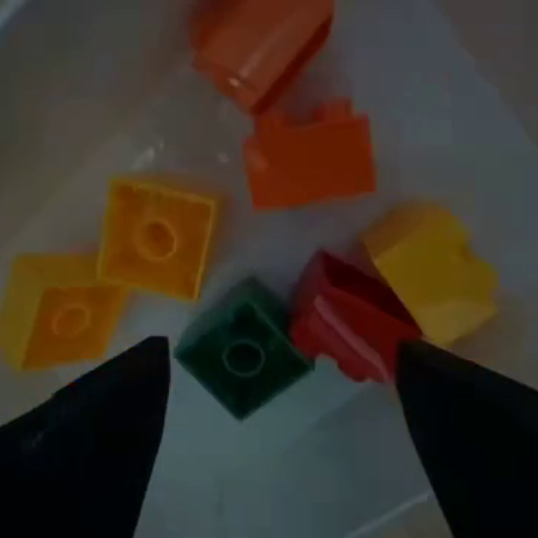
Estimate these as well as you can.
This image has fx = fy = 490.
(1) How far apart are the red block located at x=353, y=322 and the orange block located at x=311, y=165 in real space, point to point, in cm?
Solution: Close to 4 cm.
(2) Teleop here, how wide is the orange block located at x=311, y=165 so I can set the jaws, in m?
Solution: The orange block located at x=311, y=165: about 0.02 m.
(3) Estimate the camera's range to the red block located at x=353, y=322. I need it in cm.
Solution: 14 cm or so.
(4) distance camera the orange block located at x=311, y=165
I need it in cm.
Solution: I'd say 13 cm.
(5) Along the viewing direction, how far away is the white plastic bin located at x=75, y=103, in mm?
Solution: Approximately 158 mm.
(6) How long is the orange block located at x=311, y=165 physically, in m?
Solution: Maybe 0.03 m.
